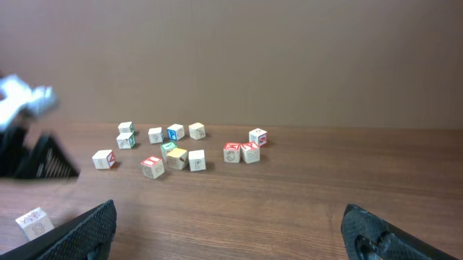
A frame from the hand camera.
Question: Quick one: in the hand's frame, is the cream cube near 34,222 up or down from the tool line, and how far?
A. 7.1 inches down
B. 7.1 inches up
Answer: A

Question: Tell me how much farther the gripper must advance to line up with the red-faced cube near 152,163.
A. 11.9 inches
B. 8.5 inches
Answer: A

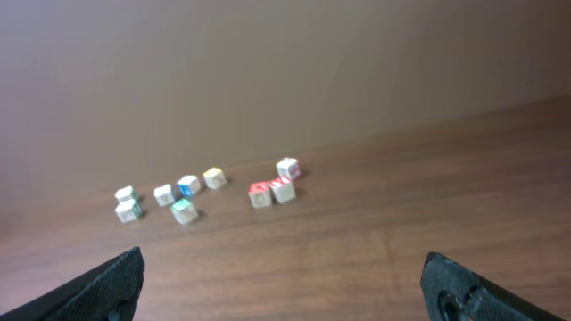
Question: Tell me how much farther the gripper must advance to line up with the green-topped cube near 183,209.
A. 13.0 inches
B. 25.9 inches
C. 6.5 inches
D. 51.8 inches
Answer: A

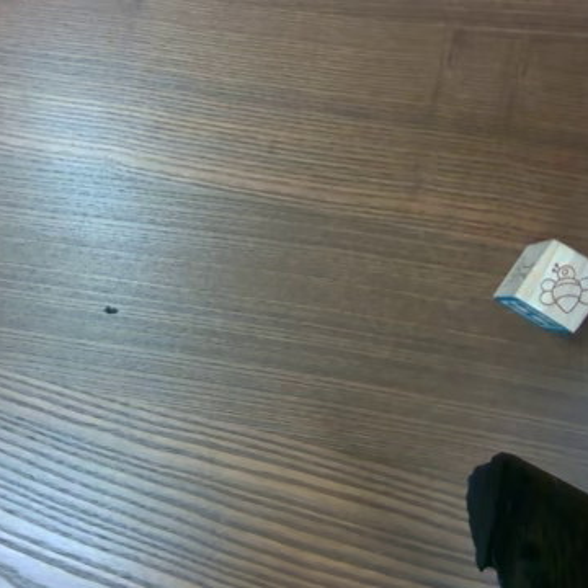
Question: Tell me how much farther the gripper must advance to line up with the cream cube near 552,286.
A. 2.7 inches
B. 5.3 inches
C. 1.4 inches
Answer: B

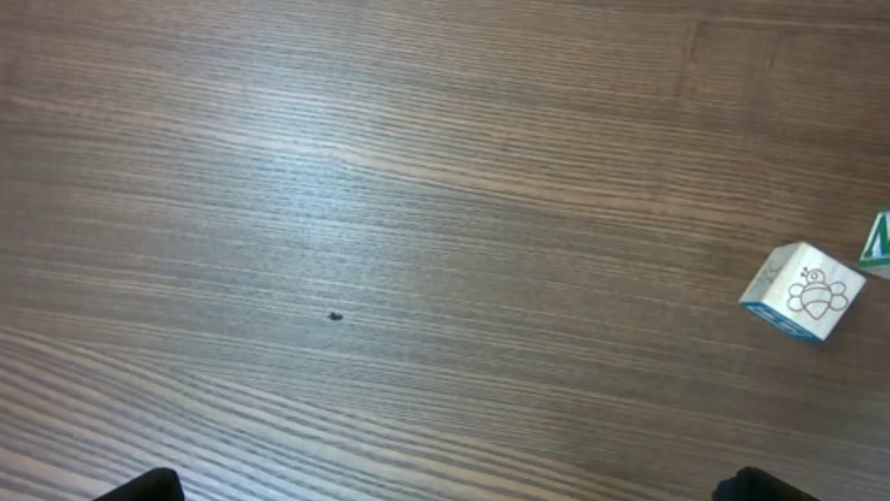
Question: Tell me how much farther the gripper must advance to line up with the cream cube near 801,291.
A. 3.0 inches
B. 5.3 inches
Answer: B

